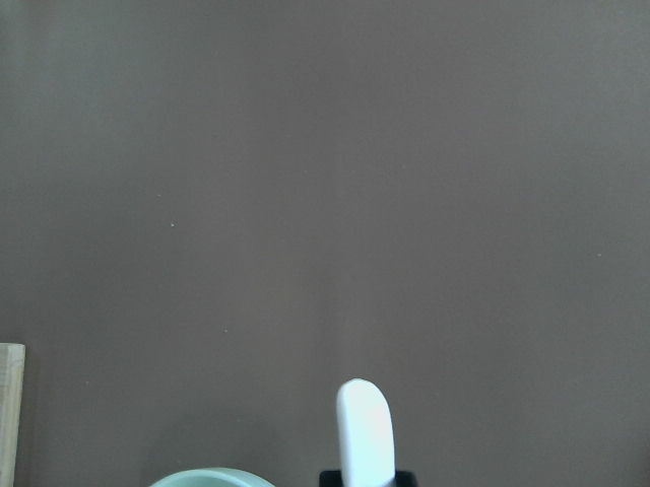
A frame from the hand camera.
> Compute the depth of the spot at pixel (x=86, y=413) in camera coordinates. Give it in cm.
37.0
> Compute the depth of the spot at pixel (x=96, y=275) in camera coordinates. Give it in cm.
38.8
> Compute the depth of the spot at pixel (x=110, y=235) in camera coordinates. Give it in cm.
39.0
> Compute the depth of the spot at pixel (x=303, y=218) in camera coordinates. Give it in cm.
33.7
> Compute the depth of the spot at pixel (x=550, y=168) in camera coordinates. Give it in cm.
29.0
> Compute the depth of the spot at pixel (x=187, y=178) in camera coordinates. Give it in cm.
37.4
